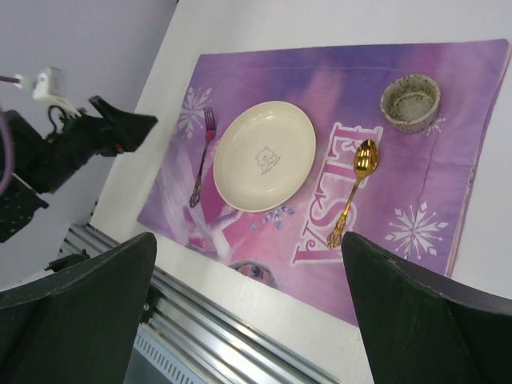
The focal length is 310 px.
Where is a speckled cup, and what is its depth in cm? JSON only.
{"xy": [410, 102], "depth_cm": 44.1}
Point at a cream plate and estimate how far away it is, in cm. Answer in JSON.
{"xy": [267, 147], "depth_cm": 55.3}
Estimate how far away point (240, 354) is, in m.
0.49
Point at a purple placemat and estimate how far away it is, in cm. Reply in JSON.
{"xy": [410, 206], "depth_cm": 40.9}
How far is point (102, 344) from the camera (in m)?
0.10
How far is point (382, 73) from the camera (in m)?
0.48
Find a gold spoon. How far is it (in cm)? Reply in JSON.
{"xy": [366, 155], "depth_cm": 44.0}
